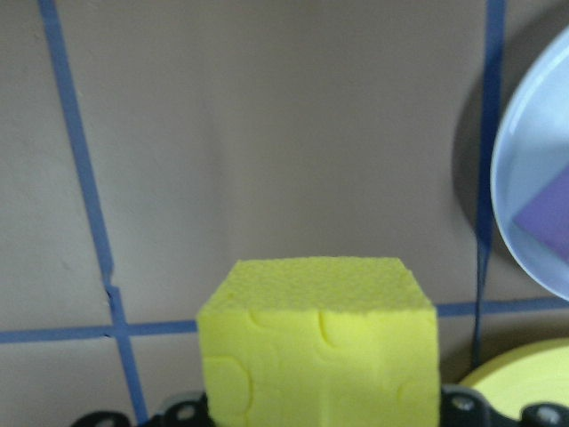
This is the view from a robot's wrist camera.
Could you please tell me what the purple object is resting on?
The purple object is on the pale blue plate.
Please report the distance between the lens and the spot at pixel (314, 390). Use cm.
Approximately 9.7 centimeters.
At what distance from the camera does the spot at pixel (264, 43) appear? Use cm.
The depth is 22.8 centimeters.
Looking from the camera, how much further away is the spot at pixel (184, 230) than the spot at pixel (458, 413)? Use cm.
Estimated 15.9 centimeters.
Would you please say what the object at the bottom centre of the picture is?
A yellow foam block
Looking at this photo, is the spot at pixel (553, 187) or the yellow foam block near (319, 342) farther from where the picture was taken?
Probably the spot at pixel (553, 187).
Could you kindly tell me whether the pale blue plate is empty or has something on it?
It has something on it
